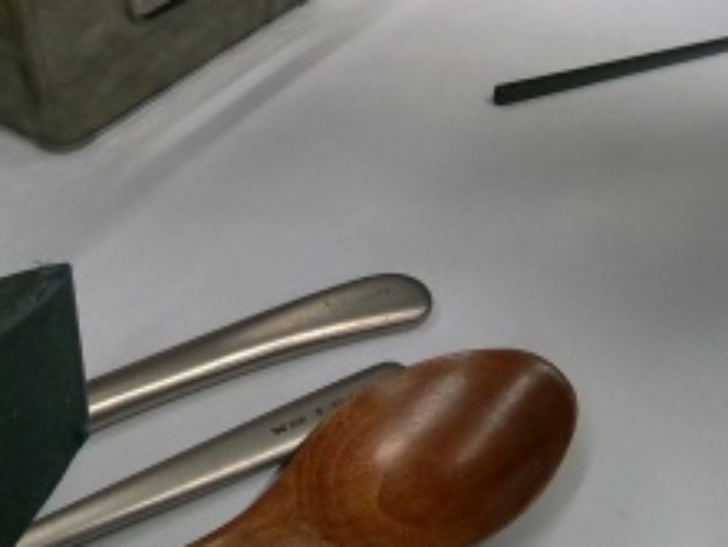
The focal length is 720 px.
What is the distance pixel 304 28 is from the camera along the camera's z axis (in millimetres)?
296

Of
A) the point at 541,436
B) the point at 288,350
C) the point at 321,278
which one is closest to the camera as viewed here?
the point at 541,436

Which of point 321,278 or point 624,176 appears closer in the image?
point 321,278

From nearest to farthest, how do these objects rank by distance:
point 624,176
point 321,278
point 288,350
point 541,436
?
point 541,436
point 288,350
point 321,278
point 624,176

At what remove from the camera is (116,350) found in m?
0.178

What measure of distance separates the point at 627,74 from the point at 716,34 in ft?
0.244

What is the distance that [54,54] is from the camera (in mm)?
201

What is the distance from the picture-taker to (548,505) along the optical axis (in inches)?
6.46

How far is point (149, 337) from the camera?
18.2 cm

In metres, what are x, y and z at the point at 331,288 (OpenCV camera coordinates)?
(-0.009, 0.004, 0.195)

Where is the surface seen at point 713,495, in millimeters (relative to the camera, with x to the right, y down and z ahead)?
(83, 52, 171)

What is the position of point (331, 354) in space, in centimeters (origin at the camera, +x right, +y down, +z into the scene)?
(-0.9, 2.1, 18.5)

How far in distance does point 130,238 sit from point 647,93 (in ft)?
0.704

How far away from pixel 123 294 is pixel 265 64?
4.85 inches

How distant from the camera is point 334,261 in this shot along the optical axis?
0.682ft

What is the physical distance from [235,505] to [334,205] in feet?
0.330

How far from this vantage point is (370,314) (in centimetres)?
19.0

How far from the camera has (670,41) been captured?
1.072 feet

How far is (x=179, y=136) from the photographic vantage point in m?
0.237

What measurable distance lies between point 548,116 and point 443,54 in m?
0.054

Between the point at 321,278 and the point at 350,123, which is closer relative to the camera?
the point at 321,278

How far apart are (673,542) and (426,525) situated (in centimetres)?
6.1

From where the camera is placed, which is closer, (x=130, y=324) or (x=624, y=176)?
(x=130, y=324)
